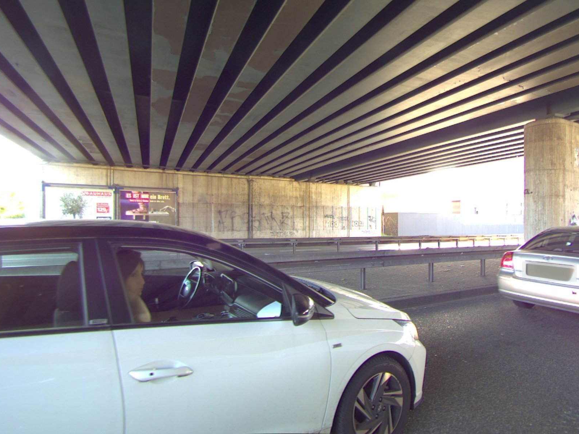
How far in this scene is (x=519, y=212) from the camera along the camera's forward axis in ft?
41.6

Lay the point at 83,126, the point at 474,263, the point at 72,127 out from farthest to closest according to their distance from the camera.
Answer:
the point at 83,126 → the point at 72,127 → the point at 474,263

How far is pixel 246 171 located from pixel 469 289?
23.5m

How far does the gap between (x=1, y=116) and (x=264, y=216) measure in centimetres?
1757

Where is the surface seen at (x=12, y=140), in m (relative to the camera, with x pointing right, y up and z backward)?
(-13.34, 3.54, -17.36)

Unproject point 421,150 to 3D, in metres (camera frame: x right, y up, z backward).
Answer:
(7.41, 3.57, -19.89)

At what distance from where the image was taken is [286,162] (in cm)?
2420

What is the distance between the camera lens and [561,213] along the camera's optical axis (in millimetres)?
12025

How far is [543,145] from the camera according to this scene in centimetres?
1200

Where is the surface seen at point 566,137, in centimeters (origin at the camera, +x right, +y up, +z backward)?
(969, 268, -1236)

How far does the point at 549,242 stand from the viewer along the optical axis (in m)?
5.53

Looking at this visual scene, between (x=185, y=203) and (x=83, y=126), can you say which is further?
(x=185, y=203)

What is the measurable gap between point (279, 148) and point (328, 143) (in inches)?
106

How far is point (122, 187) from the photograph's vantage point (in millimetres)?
23125

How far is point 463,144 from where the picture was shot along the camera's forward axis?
18.3 meters

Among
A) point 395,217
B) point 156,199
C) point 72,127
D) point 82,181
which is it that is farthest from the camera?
point 395,217

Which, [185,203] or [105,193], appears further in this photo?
[185,203]

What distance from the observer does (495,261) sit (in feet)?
18.5

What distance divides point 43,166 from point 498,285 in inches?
937

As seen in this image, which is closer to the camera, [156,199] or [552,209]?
[552,209]

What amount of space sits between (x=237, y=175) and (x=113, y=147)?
956 centimetres

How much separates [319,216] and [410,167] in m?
8.56

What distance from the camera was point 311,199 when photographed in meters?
30.4
